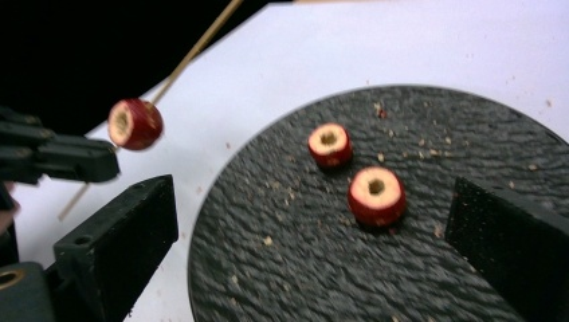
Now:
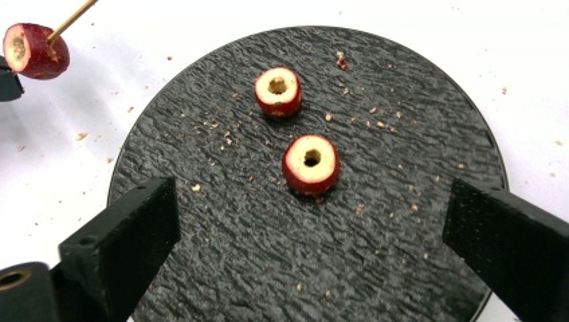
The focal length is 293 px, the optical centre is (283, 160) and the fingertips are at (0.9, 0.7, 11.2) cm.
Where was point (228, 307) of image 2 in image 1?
out of view
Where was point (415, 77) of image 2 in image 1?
[453, 106]
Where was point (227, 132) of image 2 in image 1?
[289, 187]
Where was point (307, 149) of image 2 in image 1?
[369, 180]
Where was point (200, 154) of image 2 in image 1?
[267, 211]
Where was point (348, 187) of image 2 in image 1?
[419, 213]
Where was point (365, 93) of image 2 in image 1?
[410, 130]
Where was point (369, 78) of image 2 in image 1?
[410, 118]
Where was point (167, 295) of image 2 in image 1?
out of view
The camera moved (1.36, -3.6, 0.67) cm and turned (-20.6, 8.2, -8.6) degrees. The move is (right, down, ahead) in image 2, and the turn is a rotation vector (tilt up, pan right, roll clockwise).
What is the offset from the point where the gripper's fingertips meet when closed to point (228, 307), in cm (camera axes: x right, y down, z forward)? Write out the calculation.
Match in image 1: out of view, so can't triangulate
Depth ≈ 13.8 cm
Right of the camera = (x − centre x) × depth / focal length = (228 − 283) × 13.8 / 293 = -2.6 cm
Down from the camera = (y − centre y) × depth / focal length = (307 − 160) × 13.8 / 293 = 6.9 cm
Offset = (right, down, depth) − fingertips = (-2.6, 6.9, 13.8) − (0.9, 0.7, 11.2) = (-3.5, 6.2, 2.6) cm
Between the fingers? no
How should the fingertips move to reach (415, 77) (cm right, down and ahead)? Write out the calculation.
Match in image 1: (453, 106)
Lens distortion: small
With the camera's turn undone = (453, 106) rotated by (20.6, -8.2, 8.6) degrees = (432, 19)
Shift in y = 19 − 77 = -58 px
Pixels from centre = 19 − 160 = -141 px
Depth = (focal length × move down − pixels from centre × move ahead) / shift = (293 × (-3.6) − (-141) × 0.67) / (-58) = (-1054.8 − (-94.47)) / (-58) = -960.33 / (-58) = 16.6 cm
Right of the camera = (x − centre x) × depth / focal length = (415 − 283) × 16.6 / 293 = 7.5 cm
Down from the camera = (y − centre y) × depth / focal length = (77 − 160) × 16.6 / 293 = -4.7 cm
Offset = (right, down, depth) − fingertips = (7.5, -4.7, 16.6) − (0.9, 0.7, 11.2) = (6.6, -5.4, 5.4) cm
Between the fingers? no
